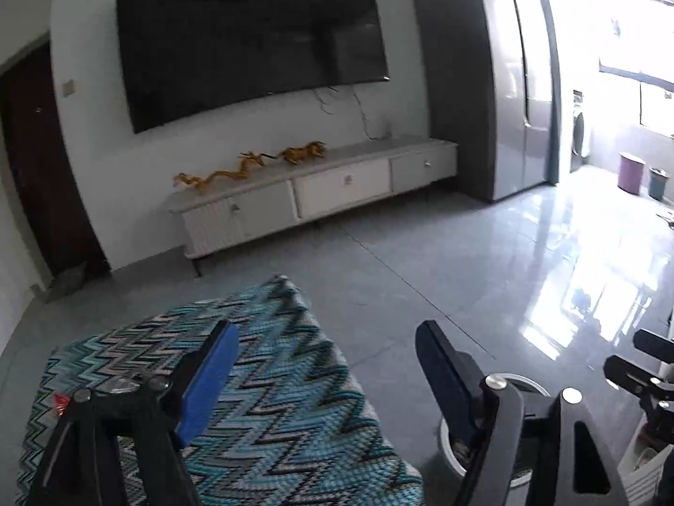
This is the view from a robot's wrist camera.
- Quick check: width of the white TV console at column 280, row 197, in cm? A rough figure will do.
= 31
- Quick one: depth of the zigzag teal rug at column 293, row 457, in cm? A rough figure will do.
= 24
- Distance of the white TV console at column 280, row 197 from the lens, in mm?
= 1459
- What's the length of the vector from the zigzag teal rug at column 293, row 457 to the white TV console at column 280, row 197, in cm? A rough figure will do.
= 132
